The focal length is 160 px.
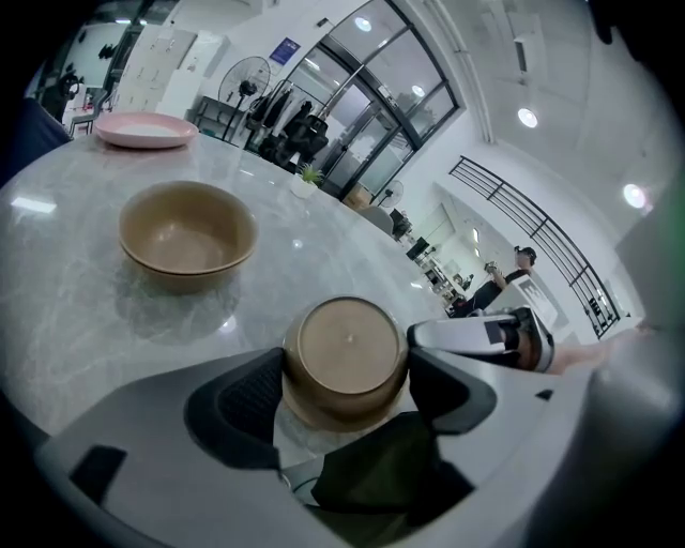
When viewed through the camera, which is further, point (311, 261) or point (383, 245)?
point (383, 245)

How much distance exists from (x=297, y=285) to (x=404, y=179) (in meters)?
4.96

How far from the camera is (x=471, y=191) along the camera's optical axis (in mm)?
3638

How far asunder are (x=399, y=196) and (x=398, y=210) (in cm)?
62.1

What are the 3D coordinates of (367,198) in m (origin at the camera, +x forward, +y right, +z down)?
(3.971, 0.564, -1.938)

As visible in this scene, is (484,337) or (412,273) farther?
(412,273)

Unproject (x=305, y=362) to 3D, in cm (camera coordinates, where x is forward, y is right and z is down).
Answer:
(9.1, -2.5, 5.6)

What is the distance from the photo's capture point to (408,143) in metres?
3.61

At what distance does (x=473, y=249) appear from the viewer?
210.52 inches

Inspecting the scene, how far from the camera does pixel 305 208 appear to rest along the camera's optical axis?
0.38 metres

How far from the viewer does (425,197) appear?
4822 millimetres

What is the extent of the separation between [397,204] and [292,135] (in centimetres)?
378.6

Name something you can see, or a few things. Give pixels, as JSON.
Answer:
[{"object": "pink plate", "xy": [146, 128]}]

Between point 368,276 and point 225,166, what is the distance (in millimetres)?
408

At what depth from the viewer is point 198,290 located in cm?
10.8

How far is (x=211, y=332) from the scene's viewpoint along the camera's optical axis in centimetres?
10.4

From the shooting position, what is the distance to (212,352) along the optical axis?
9.5cm

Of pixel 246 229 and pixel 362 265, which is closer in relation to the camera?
pixel 246 229
